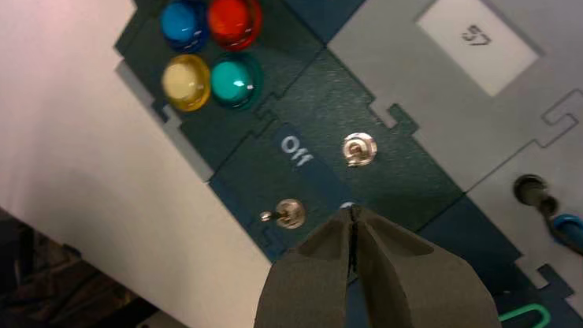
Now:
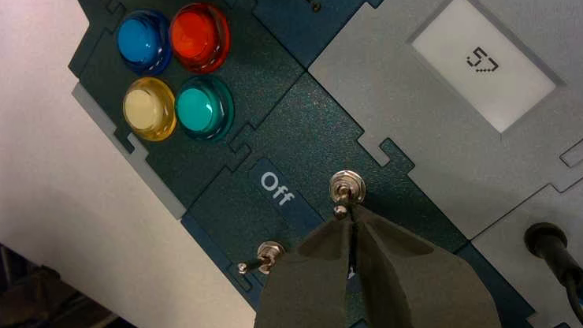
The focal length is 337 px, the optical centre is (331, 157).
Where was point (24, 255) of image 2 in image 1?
[49, 235]
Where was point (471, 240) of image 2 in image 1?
[466, 193]
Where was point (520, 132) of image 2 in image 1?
[508, 95]
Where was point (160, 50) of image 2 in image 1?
[197, 30]
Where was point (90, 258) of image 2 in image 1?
[111, 236]
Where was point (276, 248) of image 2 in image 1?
[295, 205]
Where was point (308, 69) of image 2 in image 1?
[327, 46]
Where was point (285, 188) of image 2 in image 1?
[304, 150]
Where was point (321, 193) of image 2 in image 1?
[335, 153]
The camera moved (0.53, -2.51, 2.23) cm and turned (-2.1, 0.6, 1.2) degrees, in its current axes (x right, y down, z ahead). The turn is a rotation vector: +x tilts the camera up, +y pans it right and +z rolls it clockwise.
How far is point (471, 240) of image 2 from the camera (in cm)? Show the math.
Same point in image 1: (466, 193)
Lens distortion: small
With the camera's turn undone = (466, 193) rotated by (2.1, -0.6, -1.2) degrees = (462, 178)
Disparity in y = 178 - 240 = -62 px
Pixels from centre = 178 - 157 = 21 px
Depth = (focal length * move down - pixels from centre * move ahead) / disparity = (337 * (-2.51) - 21 * 2.23) / (-62) = (-845.87 - 46.83) / (-62) = -892.7 / (-62) = 14.4 cm
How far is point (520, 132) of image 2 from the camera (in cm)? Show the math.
Same point in image 1: (508, 95)
Lens distortion: small
With the camera's turn undone = (508, 95) rotated by (2.1, -0.6, -1.2) degrees = (503, 79)
Disparity in y = 79 - 132 = -53 px
Pixels from centre = 79 - 157 = -78 px
Depth = (focal length * move down - pixels from centre * move ahead) / disparity = (337 * (-2.51) - (-78) * 2.23) / (-53) = (-845.87 - (-173.94)) / (-53) = -671.93 / (-53) = 12.7 cm
